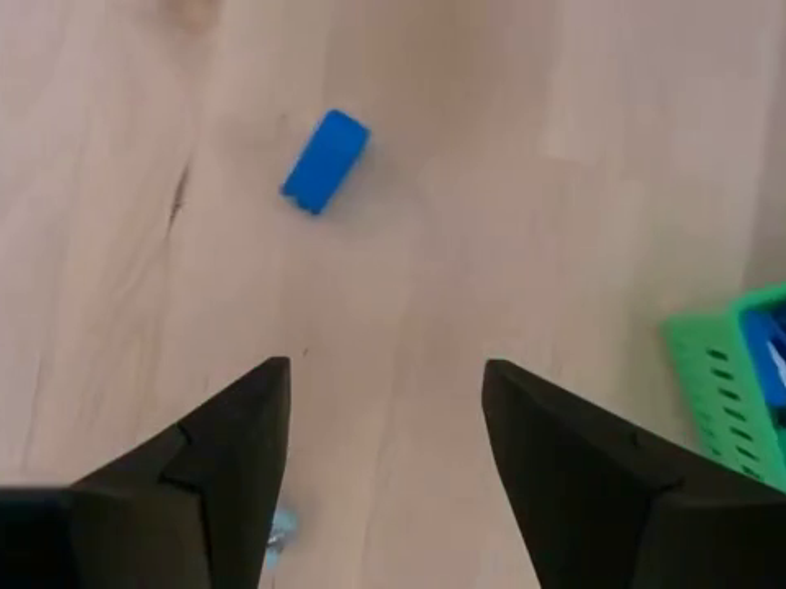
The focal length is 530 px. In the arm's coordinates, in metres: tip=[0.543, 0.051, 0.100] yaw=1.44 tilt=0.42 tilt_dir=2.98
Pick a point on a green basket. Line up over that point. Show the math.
Green basket: pixel (740, 439)
Spot straight below the gripper: (367, 357)
Offset right in the image ≈ 0.130 m
Offset up in the image ≈ -0.027 m
Image right, in the arm's axes = (cos(yaw), sin(yaw)) = (cos(1.44), sin(1.44)) = (0.130, 0.991)
Image up, in the arm's axes = (-sin(yaw), cos(yaw)) = (-0.991, 0.130)
Move = offset right × image right + offset up × image up = 0.130 × (0.130, 0.991) + (-0.027) × (-0.991, 0.130) = (0.044, 0.125) m
Target = tip + move = (0.543, 0.051) + (0.044, 0.125) = (0.587, 0.176) m
Length of the move = √(0.044² + 0.125²) = 0.133 m
Already lined up (within 0.02 m)? 0.133 ≥ 0.02, so no
